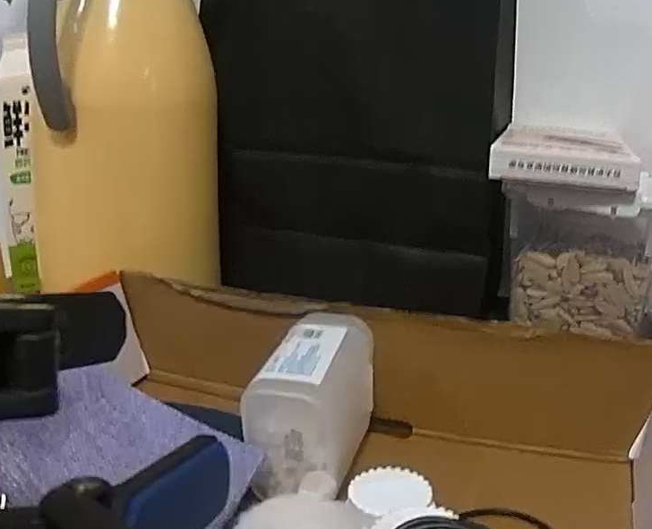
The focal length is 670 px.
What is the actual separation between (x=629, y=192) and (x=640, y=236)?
0.039 metres

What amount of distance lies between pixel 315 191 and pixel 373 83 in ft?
0.307

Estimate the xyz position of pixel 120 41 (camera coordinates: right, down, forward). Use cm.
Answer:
(-13.5, -14.1, 39.7)

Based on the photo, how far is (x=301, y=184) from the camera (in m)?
0.514

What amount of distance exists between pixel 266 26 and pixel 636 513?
16.87 inches

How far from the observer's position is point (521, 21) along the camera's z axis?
1.725 ft

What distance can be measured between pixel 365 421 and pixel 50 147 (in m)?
0.266

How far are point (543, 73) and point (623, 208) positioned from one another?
0.187m

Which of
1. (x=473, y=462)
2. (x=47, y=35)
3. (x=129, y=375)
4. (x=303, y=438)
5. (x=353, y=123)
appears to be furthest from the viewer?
(x=353, y=123)

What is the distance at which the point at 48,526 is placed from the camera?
83mm

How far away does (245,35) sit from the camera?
1.675 ft

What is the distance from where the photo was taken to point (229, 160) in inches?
21.02

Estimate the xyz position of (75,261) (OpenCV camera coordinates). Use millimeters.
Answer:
(-168, -3, 424)

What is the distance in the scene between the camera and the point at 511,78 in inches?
19.54

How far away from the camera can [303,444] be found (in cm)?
27.6

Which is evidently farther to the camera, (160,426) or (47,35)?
(47,35)

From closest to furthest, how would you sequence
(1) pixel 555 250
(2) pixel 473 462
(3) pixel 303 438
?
(3) pixel 303 438
(2) pixel 473 462
(1) pixel 555 250

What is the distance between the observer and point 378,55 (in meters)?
0.469

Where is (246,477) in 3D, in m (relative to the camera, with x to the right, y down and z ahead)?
(-0.034, 0.086, 0.263)

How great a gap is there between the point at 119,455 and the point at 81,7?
0.291m

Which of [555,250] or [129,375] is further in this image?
[555,250]

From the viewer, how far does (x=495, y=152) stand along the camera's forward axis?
0.406m

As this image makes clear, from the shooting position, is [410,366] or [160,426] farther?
[410,366]
